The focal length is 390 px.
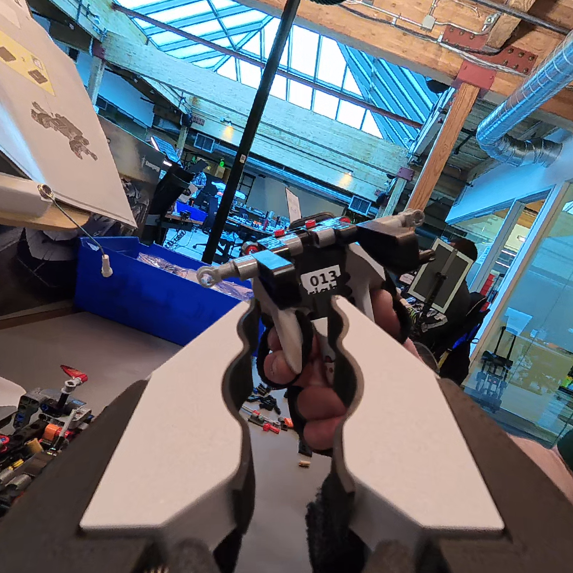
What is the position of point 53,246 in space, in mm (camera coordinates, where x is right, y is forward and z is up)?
(-303, 521, 44)

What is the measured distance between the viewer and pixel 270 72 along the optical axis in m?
1.709

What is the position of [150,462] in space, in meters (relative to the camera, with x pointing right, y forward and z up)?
(-0.026, 0.069, -0.034)

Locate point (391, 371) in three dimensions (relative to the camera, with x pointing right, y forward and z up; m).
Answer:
(0.026, 0.093, -0.022)

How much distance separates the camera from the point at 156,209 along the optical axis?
2.702 metres

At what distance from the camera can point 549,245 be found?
13.260ft

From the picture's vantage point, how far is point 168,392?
0.286 feet

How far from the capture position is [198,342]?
0.105 meters

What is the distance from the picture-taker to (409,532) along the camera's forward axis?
57 mm

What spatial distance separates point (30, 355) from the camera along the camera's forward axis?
405 millimetres

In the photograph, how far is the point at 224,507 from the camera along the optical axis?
0.212ft

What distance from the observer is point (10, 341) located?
416 millimetres

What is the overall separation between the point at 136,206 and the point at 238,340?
67.4 centimetres
